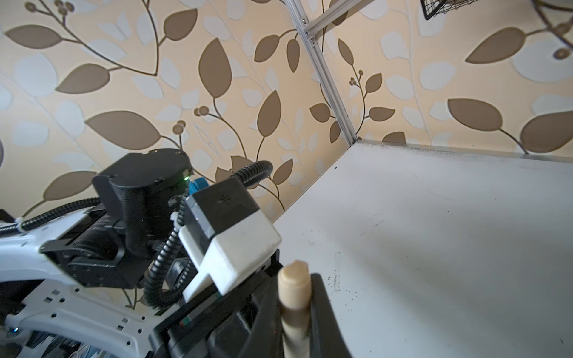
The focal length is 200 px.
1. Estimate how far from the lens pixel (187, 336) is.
4.9 in
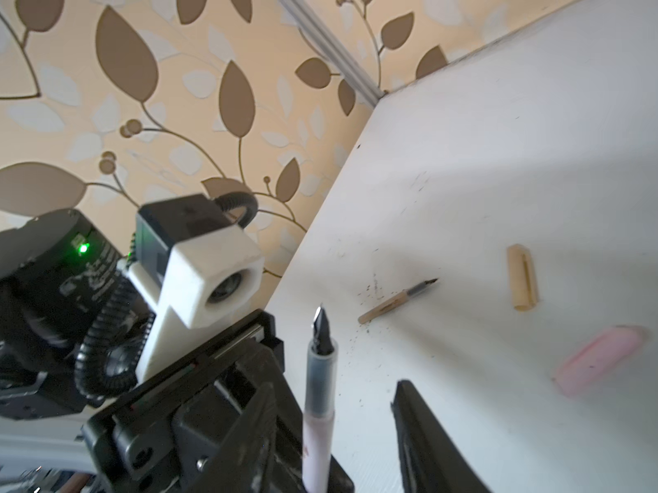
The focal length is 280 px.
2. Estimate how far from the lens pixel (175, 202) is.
4.7 in
